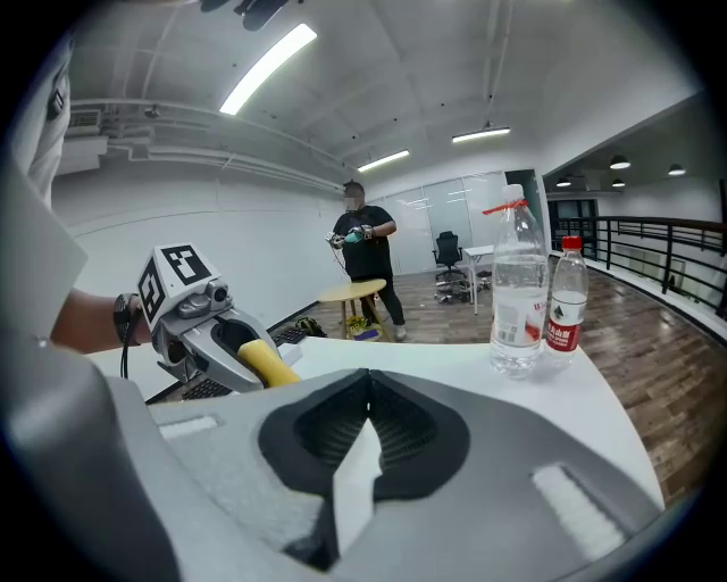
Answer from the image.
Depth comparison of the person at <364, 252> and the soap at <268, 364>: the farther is the person.
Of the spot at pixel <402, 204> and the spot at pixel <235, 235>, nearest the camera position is the spot at pixel <235, 235>.
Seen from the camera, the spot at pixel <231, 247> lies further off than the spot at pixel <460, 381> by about 191 cm.
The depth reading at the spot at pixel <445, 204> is 401 cm.
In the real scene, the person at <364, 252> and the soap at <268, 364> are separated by 140 cm, point to point.
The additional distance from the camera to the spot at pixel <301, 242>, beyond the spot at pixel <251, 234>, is 98 cm.
